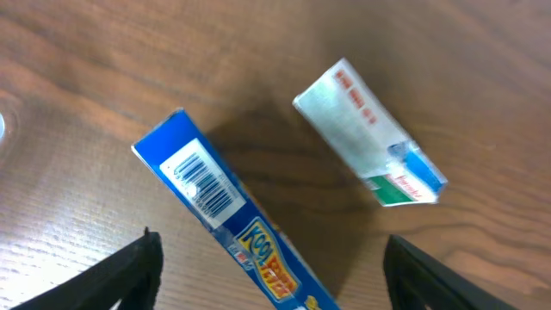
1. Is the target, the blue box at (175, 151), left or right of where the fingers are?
Left.
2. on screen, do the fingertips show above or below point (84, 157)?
Below.
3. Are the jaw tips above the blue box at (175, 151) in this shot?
No.
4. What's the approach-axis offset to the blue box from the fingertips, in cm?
3.3 centimetres.
